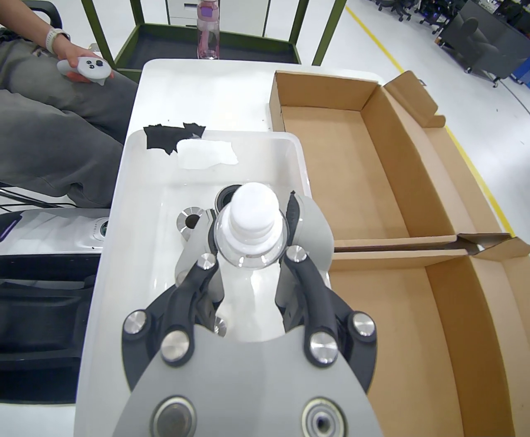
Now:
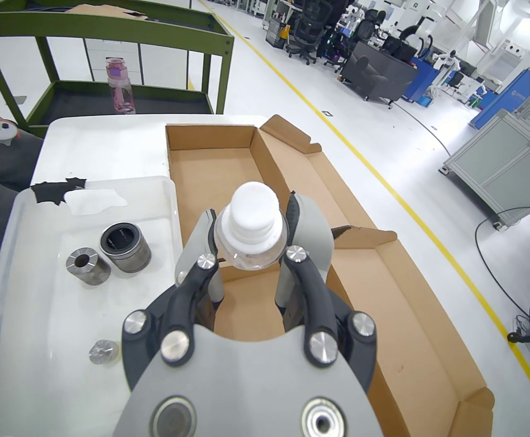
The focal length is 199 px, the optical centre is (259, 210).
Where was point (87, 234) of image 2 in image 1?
[190, 191]
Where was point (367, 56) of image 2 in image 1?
[477, 19]
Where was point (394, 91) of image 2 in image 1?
[503, 66]
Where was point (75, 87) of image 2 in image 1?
[157, 32]
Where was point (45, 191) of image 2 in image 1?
[158, 136]
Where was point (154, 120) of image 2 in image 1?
[250, 68]
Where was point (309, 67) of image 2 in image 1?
[402, 23]
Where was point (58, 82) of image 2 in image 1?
[143, 25]
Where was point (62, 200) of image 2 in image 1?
[174, 149]
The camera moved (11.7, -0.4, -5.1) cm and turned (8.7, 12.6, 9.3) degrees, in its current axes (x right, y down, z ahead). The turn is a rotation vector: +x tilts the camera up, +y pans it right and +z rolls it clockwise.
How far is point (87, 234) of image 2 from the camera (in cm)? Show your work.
Same point in image 1: (190, 191)
Lens distortion: too large to triangulate
Estimated depth: about 32.5 cm
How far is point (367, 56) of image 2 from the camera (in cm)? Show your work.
Same point in image 1: (477, 19)
Lens distortion: too large to triangulate
Estimated depth: about 290.1 cm
